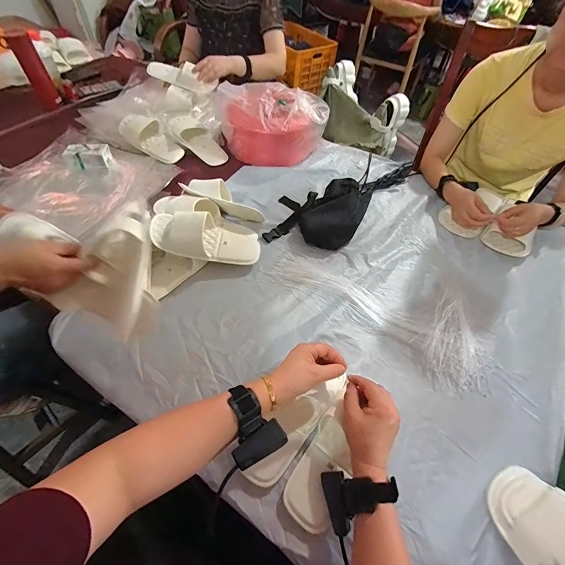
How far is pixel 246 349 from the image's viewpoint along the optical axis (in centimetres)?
59.0

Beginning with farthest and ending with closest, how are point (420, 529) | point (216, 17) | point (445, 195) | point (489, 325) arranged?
point (216, 17) > point (445, 195) > point (489, 325) > point (420, 529)

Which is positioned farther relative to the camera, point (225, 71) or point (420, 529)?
point (225, 71)

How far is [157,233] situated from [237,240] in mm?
170

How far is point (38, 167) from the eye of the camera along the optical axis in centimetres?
86.1

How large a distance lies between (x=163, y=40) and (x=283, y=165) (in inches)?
61.98

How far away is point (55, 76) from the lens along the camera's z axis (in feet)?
3.507

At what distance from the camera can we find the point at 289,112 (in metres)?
0.890

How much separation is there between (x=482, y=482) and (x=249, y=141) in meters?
0.927

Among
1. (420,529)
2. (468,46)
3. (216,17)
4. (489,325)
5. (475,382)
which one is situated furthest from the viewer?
(216,17)

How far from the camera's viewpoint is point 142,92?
116.4 cm

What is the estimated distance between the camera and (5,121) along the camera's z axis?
3.348ft

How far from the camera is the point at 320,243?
0.748 meters

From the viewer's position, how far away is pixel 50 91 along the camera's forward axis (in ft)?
3.501

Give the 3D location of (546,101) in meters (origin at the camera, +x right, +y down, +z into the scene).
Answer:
(0.664, -0.455, 0.776)

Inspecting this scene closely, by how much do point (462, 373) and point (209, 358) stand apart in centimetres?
46.1

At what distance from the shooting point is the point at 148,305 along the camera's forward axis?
24.34 inches

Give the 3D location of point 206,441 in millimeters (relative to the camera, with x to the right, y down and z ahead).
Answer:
(-92, 192, 373)

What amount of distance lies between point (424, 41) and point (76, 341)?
8.746 ft

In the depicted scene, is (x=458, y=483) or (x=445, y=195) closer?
(x=458, y=483)

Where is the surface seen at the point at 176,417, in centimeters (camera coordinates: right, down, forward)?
(-12.6, 16.1, 36.8)

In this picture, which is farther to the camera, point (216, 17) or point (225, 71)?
point (216, 17)

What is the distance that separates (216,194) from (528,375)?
2.421ft
